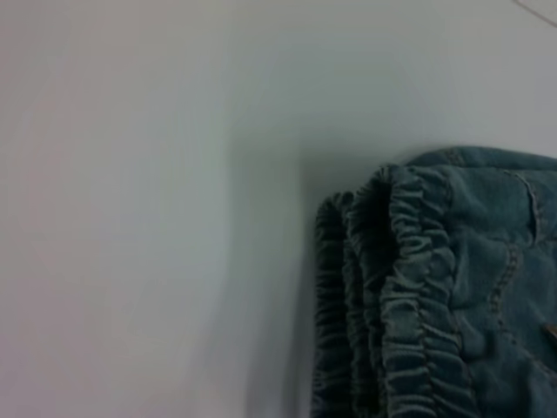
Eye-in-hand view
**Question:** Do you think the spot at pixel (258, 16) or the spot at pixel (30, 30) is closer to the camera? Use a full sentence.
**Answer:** In the depth comparison of the spot at pixel (258, 16) and the spot at pixel (30, 30), the closer one is the spot at pixel (30, 30).

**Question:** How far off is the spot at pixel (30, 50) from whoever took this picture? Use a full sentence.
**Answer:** The z-distance from the camera to the spot at pixel (30, 50) is 7.7in.

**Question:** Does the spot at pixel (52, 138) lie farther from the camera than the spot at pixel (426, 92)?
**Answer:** no

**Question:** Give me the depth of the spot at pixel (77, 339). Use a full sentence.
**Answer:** From where the picture was taken, the spot at pixel (77, 339) is about 7.0in away.

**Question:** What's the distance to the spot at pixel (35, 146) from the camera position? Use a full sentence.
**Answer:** In camera coordinates, the spot at pixel (35, 146) has a depth of 7.4in.

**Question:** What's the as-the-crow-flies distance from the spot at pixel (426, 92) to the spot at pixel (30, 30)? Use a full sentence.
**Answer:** A string stretched from the spot at pixel (426, 92) to the spot at pixel (30, 30) would measure 7.9in.

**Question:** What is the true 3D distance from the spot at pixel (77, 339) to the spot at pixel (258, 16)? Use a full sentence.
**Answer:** Measured in 3D, the distance from the spot at pixel (77, 339) to the spot at pixel (258, 16) is 6.6in.

